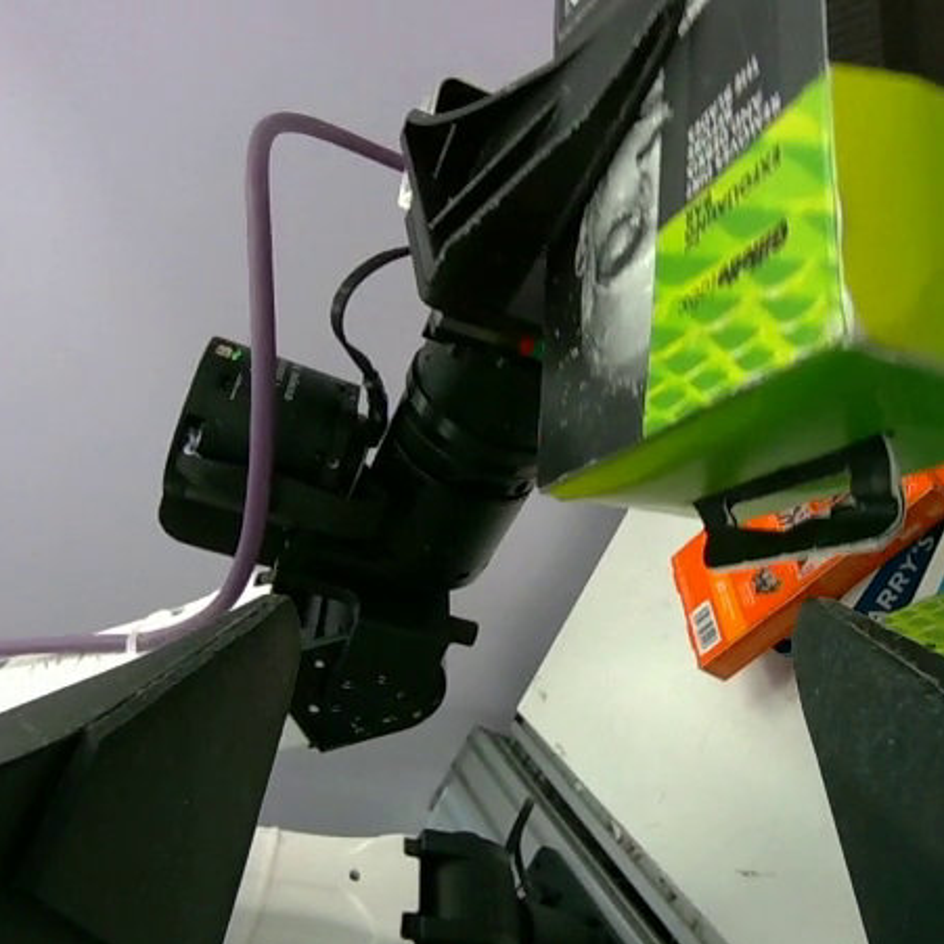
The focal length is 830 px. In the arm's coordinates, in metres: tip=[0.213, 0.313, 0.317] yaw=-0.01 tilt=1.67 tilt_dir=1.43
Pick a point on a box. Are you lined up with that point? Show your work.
Box: at (823, 260)
Where the gripper would land, going straight down: right of the image
Gap right in the image ≈ 0.075 m (as if seen from straight overhead; perspective puts the point's pixel left of the landing spot)
Gap up in the image ≈ 0.002 m
Image right, in the arm's axes = (cos(yaw), sin(yaw)) = (cos(-0.01), sin(-0.01)) = (1.000, -0.010)
Image up, in the arm's axes = (-sin(yaw), cos(yaw)) = (0.010, 1.000)
Move = gap right × image right + gap up × image up = 0.075 × (1.000, -0.010) + 0.002 × (0.010, 1.000) = (0.075, 0.001) m
Target = tip + move = (0.213, 0.313) + (0.075, 0.001) = (0.288, 0.314) m
Length of the move = √(0.075² + 0.001²) = 0.075 m
Lined up (within 0.02 m)? 0.075 ≥ 0.02, so no
